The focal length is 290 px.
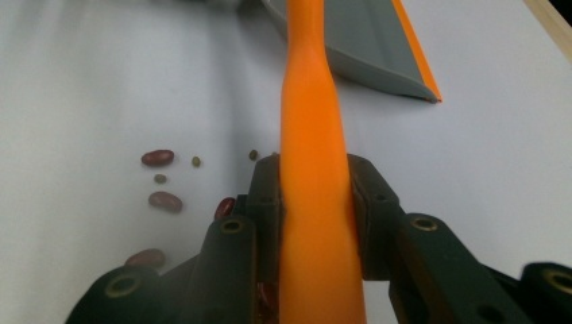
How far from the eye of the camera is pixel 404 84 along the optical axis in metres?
0.206

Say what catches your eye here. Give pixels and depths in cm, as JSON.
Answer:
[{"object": "orange handle", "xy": [315, 203], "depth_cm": 8.1}]

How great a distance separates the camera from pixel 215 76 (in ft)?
0.646

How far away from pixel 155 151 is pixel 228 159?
39 mm

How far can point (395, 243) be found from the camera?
0.071 meters

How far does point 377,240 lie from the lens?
0.247 feet

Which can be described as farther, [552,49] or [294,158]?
[552,49]

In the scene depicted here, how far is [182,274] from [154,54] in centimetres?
17.6

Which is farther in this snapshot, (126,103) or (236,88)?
(236,88)

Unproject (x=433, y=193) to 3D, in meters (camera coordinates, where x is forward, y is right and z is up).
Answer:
(0.181, 0.092, -0.020)

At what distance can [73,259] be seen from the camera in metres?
0.128

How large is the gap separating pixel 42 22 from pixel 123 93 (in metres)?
0.083

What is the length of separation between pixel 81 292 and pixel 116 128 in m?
0.085

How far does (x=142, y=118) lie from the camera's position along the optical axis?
6.71 inches

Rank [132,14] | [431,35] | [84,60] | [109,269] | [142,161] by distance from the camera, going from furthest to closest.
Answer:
[431,35], [132,14], [84,60], [142,161], [109,269]

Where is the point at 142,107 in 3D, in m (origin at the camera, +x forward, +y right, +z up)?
(0.174, -0.085, 0.032)

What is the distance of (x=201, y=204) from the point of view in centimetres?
15.1

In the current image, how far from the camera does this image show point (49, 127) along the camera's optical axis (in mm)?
158
